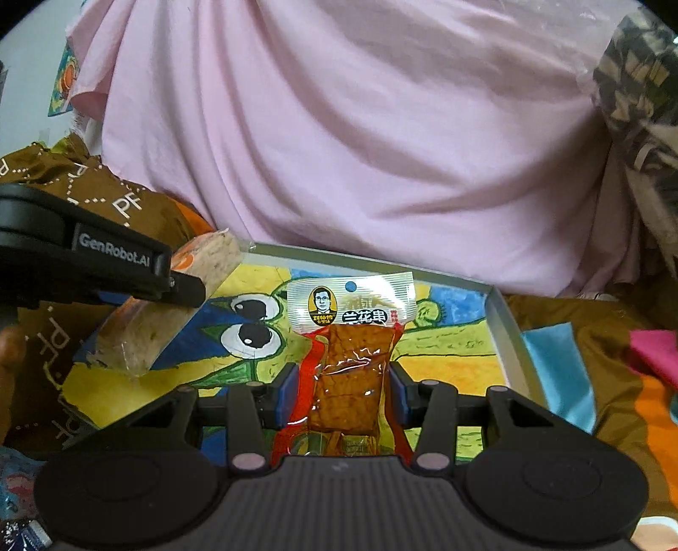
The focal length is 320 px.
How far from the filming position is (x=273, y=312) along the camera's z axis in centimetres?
29.5

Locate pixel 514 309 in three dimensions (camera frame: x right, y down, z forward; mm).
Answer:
(202, 17, 328)

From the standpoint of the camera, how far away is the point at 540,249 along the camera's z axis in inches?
13.56

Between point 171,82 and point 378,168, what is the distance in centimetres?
29.7

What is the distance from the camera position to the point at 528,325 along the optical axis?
303mm

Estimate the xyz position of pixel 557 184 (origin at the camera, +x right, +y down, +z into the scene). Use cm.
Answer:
(29.7, -15.3, 34.0)

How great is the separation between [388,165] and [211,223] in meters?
0.224

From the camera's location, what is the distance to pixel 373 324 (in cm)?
16.6

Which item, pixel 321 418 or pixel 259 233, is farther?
pixel 259 233

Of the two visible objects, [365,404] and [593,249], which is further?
[593,249]

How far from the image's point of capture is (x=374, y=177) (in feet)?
1.140

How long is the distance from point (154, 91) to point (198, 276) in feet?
1.149

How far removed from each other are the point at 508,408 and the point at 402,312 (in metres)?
0.097

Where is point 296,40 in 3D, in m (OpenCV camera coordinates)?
(-0.058, -0.326, 0.303)

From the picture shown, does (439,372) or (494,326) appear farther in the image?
(494,326)

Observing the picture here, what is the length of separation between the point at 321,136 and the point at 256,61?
0.152 meters

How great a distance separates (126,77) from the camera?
29.9 cm

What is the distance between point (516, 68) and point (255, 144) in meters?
0.363

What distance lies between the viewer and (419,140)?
0.329 m

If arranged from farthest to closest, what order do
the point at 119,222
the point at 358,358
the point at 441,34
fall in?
the point at 441,34 → the point at 119,222 → the point at 358,358

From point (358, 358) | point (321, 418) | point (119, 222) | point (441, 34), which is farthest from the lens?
point (441, 34)

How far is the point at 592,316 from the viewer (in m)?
0.249

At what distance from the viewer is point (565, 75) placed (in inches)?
10.76
